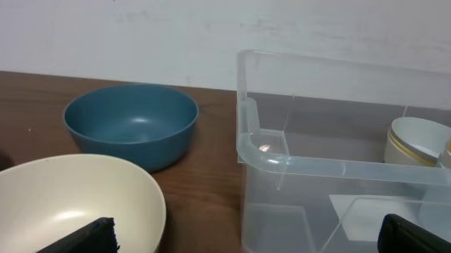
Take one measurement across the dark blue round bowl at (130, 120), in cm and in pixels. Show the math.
Real size ≈ 16.4 cm
Edge pixels: (70, 103), (191, 138)
Size in the image = √((191 - 70)² + (138 - 103)²) = 126 px
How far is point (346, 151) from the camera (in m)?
0.452
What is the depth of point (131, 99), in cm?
43.3
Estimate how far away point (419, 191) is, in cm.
20.5
